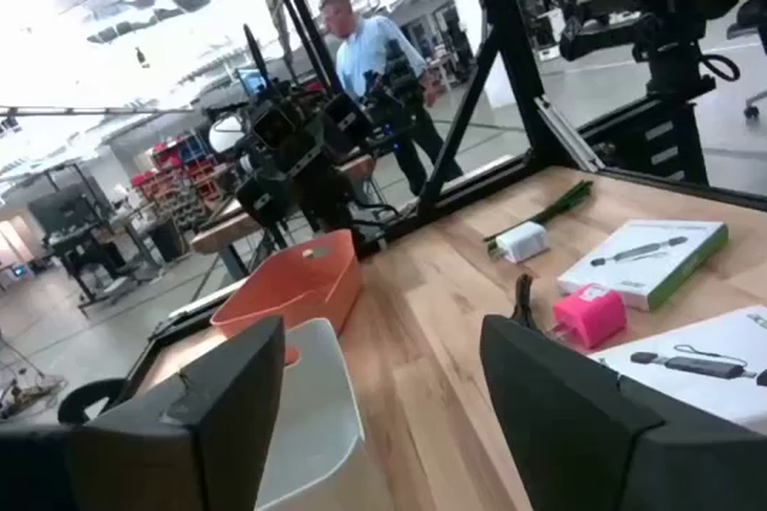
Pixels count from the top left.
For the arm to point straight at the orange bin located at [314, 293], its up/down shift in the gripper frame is 15.2 centimeters down.
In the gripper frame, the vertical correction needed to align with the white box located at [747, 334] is 8.4 centimeters down.
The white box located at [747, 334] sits 29.3 centimeters from the gripper's fingertips.
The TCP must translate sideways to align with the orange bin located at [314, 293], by 5.2 centimeters left.
